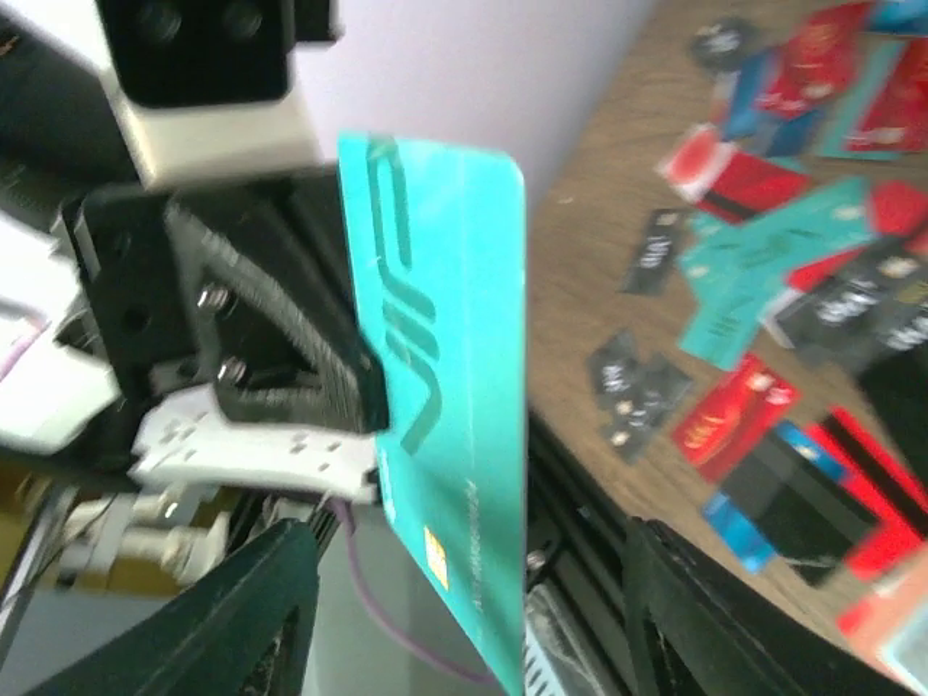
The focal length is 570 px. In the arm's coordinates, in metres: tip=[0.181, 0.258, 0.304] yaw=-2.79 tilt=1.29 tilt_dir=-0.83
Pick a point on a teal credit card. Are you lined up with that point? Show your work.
Teal credit card: at (432, 209)
Going straight down, the gripper lands at: (470, 552)
Error right in the image: about 0.036 m (measured in the arm's xy plane; from this camera angle, the point appears left of the landing spot)
Error up in the image: about 0.029 m
Image right, in the arm's axes = (cos(yaw), sin(yaw)) = (cos(-2.79), sin(-2.79)) = (-0.939, -0.344)
Image up, in the arm's axes = (-sin(yaw), cos(yaw)) = (0.344, -0.939)
Move = error right * image right + error up * image up = 0.036 * (-0.939, -0.344) + 0.029 * (0.344, -0.939) = (-0.024, -0.040) m
Goal = tip + move = (0.181, 0.258) + (-0.024, -0.040) = (0.157, 0.218) m
Distance to move = sqrt((-0.024)^2 + (-0.040)^2) = 0.047 m
Lined up (within 0.02 m)? 0.047 >= 0.02, so no
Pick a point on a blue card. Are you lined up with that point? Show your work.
Blue card: at (748, 544)
Going straight down, the gripper lands at: (470, 552)
Error right in the image: about -0.102 m (measured in the arm's xy plane; from this camera angle, the point appears right of the landing spot)
Error up in the image: about 0.088 m
Image right, in the arm's axes = (cos(yaw), sin(yaw)) = (cos(-2.79), sin(-2.79)) = (-0.939, -0.344)
Image up, in the arm's axes = (-sin(yaw), cos(yaw)) = (0.344, -0.939)
Move = error right * image right + error up * image up = -0.102 * (-0.939, -0.344) + 0.088 * (0.344, -0.939) = (0.126, -0.048) m
Goal = tip + move = (0.181, 0.258) + (0.126, -0.048) = (0.307, 0.210) m
Distance to move = sqrt(0.126^2 + (-0.048)^2) = 0.135 m
Lined up (within 0.02 m)? 0.135 >= 0.02, so no
